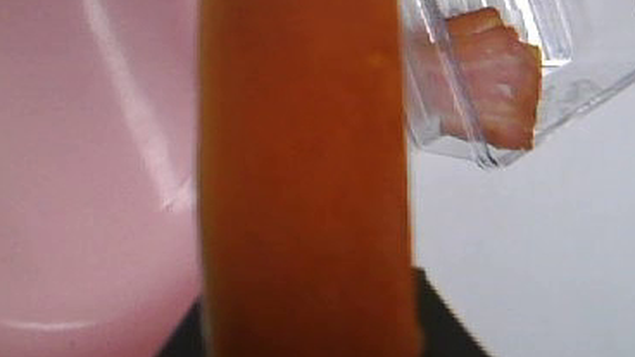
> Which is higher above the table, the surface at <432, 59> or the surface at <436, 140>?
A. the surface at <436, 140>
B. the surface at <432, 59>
B. the surface at <432, 59>
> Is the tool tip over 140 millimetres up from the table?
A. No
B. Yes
B. Yes
